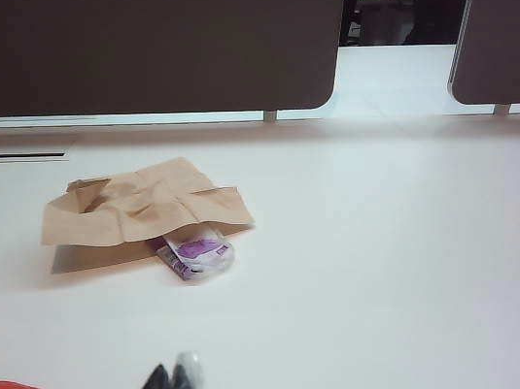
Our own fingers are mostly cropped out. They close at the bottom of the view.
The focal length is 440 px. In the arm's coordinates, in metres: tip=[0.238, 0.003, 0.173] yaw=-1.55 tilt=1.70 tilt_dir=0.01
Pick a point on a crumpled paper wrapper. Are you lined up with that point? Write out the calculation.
Crumpled paper wrapper: pixel (142, 213)
Where the gripper would land if it went straight down: below the image
Offset right in the image: about -0.071 m
Offset up in the image: about 0.313 m
Image right, in the arm's axes = (cos(yaw), sin(yaw)) = (cos(-1.55), sin(-1.55)) = (0.021, -1.000)
Image up, in the arm's axes = (-sin(yaw), cos(yaw)) = (1.000, 0.021)
Move = offset right * image right + offset up * image up = -0.071 * (0.021, -1.000) + 0.313 * (1.000, 0.021) = (0.312, 0.078) m
New position = tip + move = (0.238, 0.003) + (0.312, 0.078) = (0.550, 0.081) m
Length of the move = sqrt(0.312^2 + 0.078^2) = 0.322 m
Lined up (within 0.02 m)? 0.322 >= 0.02, so no
